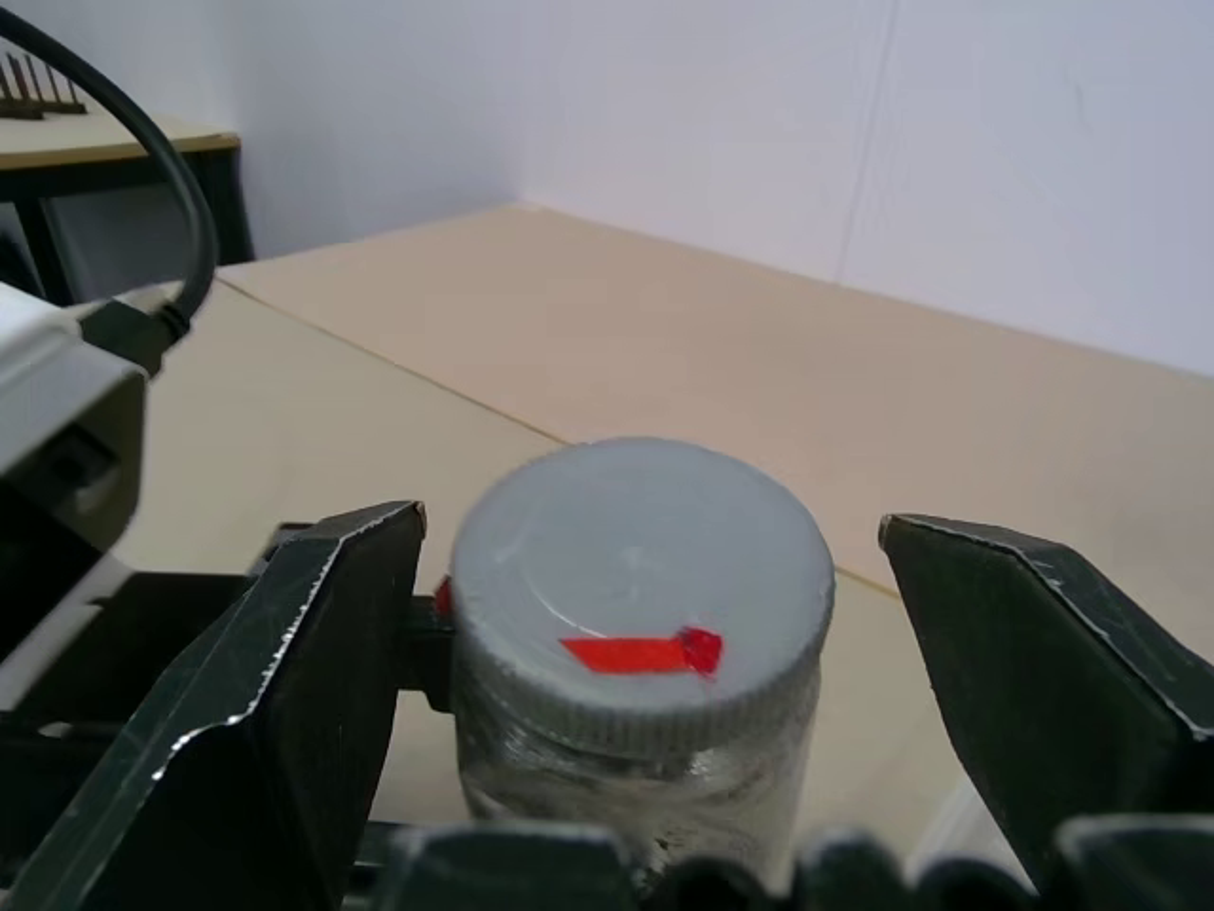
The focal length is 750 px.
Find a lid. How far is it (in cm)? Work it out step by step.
Location: (642, 572)
Edges: (454, 597), (831, 597)
Span in pixels = 831 - 454 = 377 px
True span: about 4.3 cm
Distance = focal length * true span / span in pixels = 750 * 4.3 / 377 = 8.6 cm
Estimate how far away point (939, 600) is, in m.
0.087
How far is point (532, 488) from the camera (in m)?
0.095
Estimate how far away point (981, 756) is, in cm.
8.0
